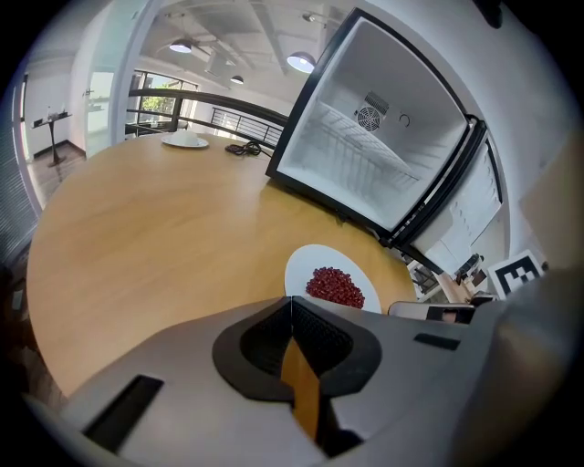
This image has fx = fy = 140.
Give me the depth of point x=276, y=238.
20.4 cm
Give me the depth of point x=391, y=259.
34.0 cm
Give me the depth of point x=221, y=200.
21.2 cm
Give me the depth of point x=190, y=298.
9.8 cm
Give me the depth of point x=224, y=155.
37.3 cm
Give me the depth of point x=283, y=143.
25.8 cm
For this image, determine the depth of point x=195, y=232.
14.8 cm
